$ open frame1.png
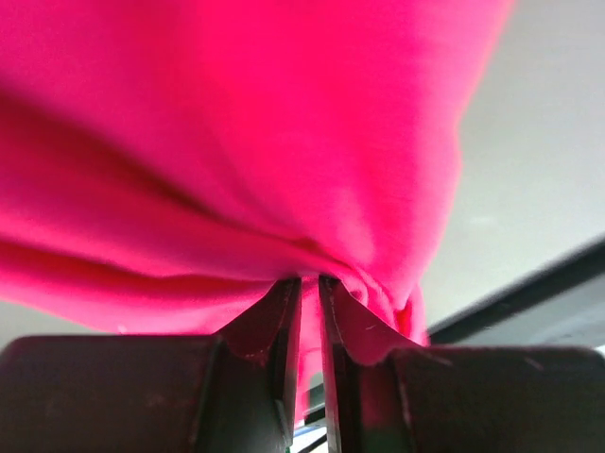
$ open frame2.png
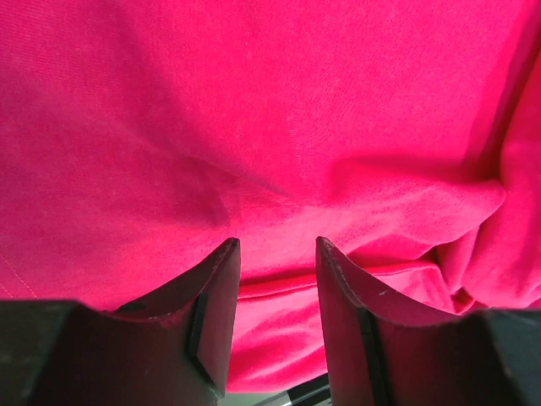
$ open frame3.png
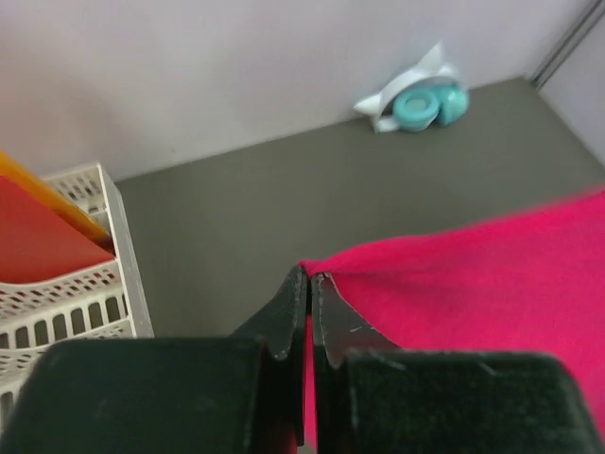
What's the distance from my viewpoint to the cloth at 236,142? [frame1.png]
About 10.2 centimeters.

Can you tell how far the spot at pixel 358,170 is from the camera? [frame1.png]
Around 11.0 centimeters.

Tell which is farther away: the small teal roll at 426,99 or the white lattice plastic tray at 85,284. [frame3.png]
The small teal roll sits farther back.

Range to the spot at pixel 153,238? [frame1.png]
I'd say 12.3 centimeters.

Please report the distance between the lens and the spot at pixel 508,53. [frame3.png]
Maybe 76.6 centimeters.

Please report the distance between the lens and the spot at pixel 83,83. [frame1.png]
8.6 centimeters, roughly.

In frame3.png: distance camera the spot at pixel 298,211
Depth: 63.4 centimeters.

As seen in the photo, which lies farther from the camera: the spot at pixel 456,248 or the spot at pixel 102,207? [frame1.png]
The spot at pixel 456,248.

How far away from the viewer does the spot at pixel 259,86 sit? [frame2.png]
About 11.3 centimeters from the camera.

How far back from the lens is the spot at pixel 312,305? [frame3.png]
Close to 10.6 centimeters.

